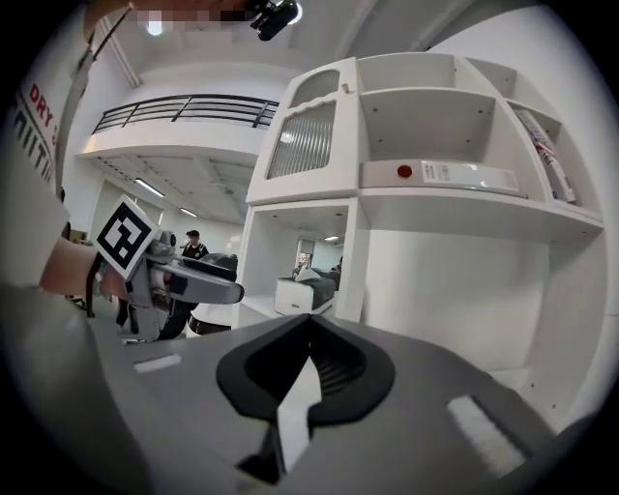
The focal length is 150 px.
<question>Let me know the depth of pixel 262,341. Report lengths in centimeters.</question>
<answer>~6.6 cm</answer>
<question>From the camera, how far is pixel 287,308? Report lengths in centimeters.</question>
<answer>~27.5 cm</answer>
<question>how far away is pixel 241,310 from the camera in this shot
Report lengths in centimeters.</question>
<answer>~34.8 cm</answer>
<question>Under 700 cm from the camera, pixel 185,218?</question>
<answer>yes</answer>
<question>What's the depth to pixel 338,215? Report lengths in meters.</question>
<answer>~0.314 m</answer>
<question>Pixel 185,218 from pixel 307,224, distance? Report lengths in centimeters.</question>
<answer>~623.8 cm</answer>
